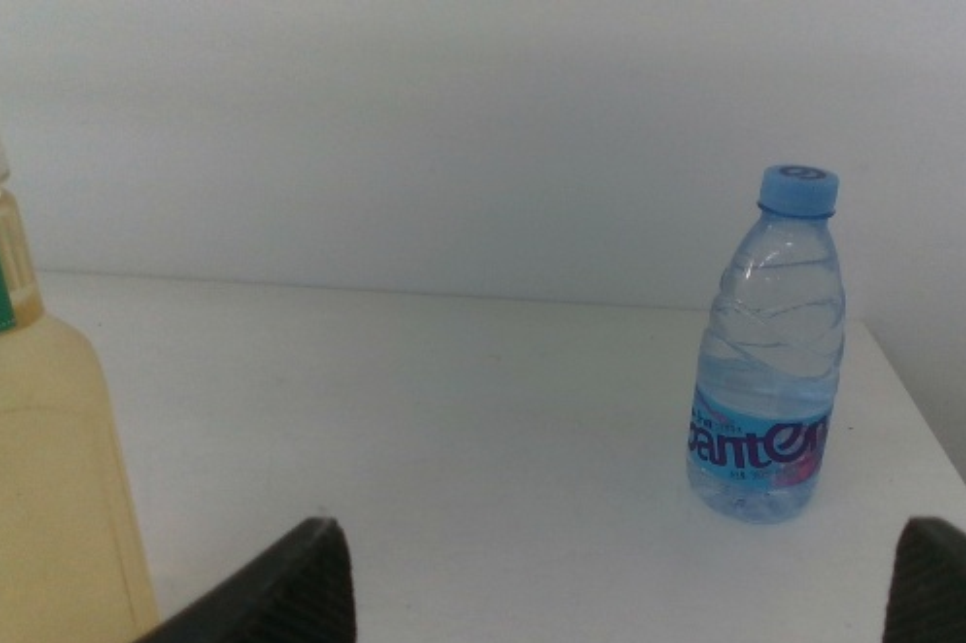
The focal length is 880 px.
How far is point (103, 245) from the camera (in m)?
0.64
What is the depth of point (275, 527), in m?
0.39
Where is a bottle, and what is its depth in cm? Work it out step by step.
Pixel: (772, 342)
Endpoints: (743, 518), (802, 166)
Span in the image = sqrt((802 - 743)^2 + (518 - 166)^2) = 357 px
Actual span ≈ 16.0 cm
Depth = focal length * actual span / span in the image = 880 * 16.0 / 357 = 39.4 cm
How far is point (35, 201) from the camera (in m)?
0.63
